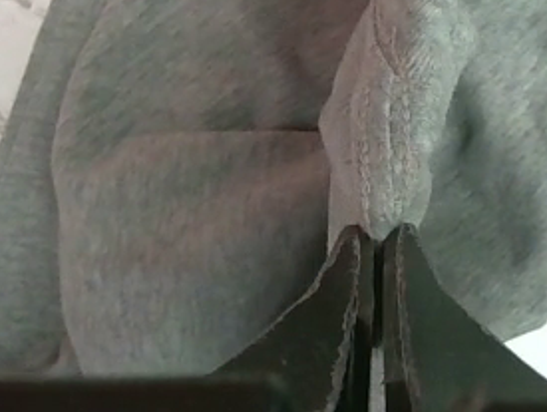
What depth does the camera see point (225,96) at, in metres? 0.254 metres
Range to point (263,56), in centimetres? 25.1 centimetres
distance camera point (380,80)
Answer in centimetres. 14.3 centimetres
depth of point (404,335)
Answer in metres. 0.092 metres
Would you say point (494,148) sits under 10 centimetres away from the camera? No
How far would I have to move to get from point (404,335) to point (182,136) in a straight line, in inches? 6.5 inches
